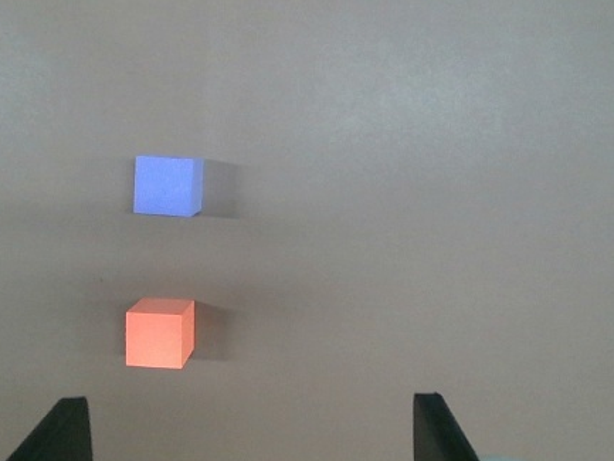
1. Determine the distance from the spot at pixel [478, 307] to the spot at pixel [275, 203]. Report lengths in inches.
10.2
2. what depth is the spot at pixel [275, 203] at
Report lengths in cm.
62.2
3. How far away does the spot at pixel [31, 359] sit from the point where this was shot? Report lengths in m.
0.661
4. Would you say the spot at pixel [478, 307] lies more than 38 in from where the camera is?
No.
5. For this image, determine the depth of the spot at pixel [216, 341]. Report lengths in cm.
64.9
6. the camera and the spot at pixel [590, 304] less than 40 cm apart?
No.
